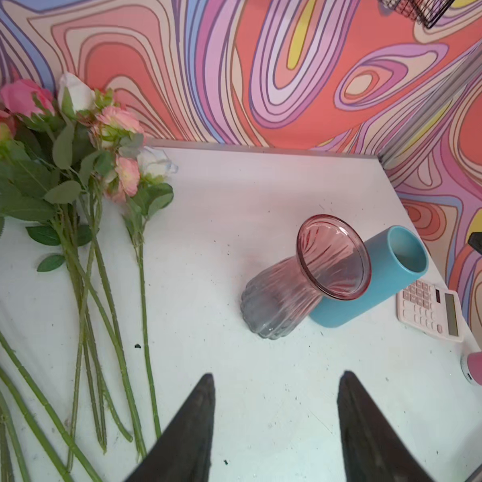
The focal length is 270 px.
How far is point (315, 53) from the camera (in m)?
0.544
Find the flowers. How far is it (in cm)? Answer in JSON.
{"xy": [64, 192], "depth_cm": 34.4}
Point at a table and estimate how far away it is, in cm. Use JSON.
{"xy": [262, 187], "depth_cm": 60.5}
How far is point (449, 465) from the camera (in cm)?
47.5
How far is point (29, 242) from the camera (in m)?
0.377
